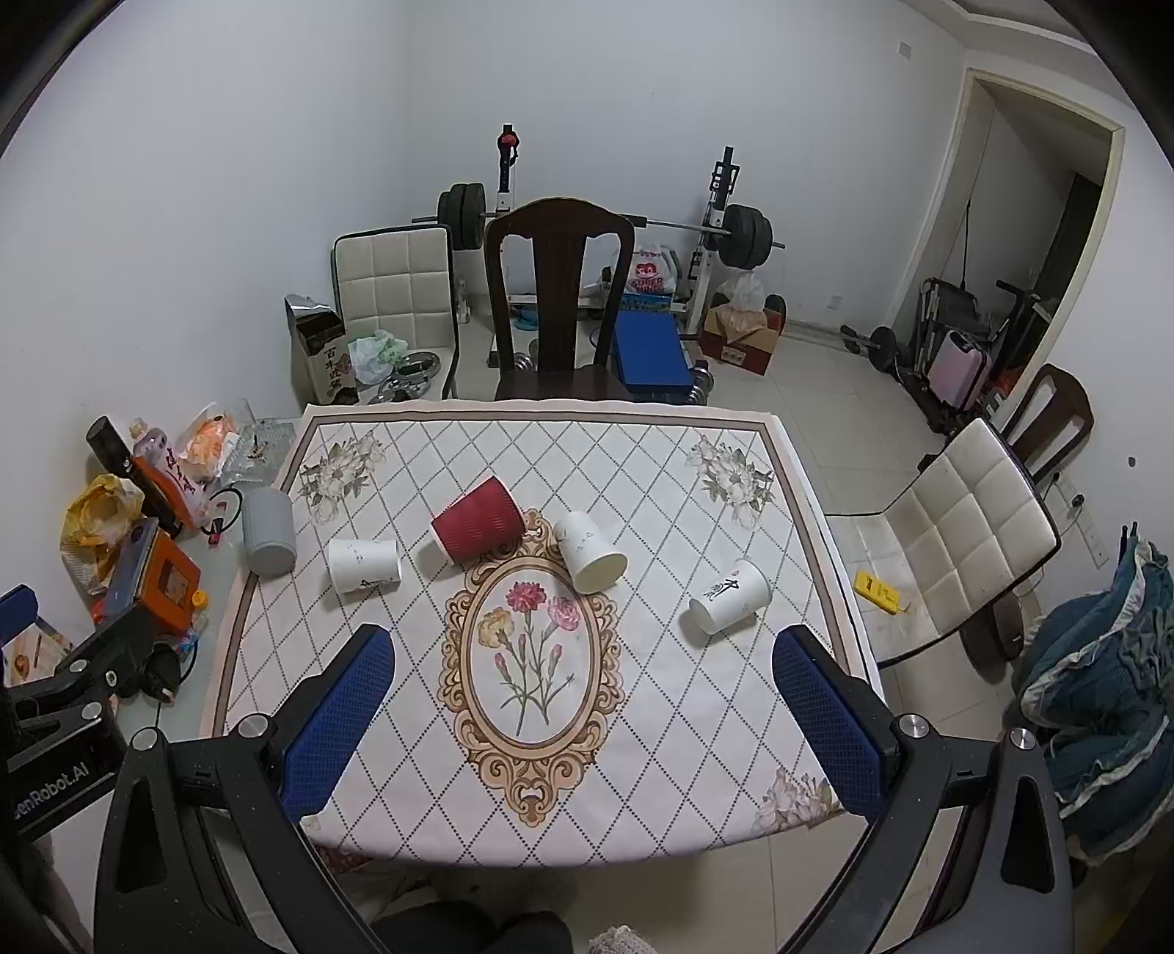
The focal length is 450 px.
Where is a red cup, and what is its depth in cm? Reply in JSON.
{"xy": [483, 521], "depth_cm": 54.8}
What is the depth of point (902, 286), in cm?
223.3
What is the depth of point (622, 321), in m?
1.863
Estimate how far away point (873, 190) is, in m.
1.757
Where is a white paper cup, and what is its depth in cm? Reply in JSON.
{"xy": [593, 561], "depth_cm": 52.3}
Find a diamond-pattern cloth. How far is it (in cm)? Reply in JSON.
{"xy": [703, 733], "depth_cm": 46.3}
